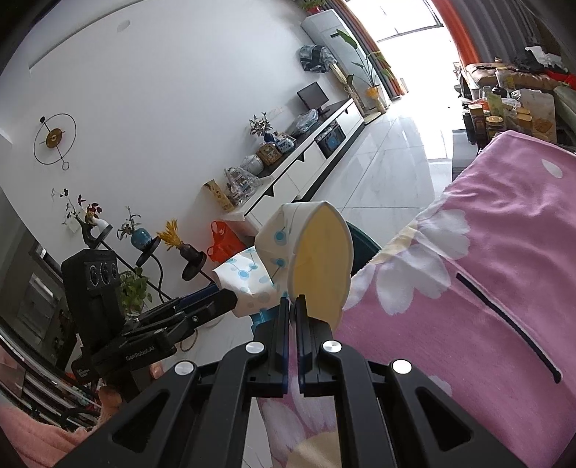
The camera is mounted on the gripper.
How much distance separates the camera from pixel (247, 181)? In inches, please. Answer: 68.9 in
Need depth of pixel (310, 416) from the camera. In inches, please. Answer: 4.8 in
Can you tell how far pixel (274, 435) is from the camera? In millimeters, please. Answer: 121 mm
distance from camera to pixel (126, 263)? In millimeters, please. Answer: 1165 mm
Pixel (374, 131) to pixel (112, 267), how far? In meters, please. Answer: 2.697 m
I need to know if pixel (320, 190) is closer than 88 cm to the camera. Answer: Nope
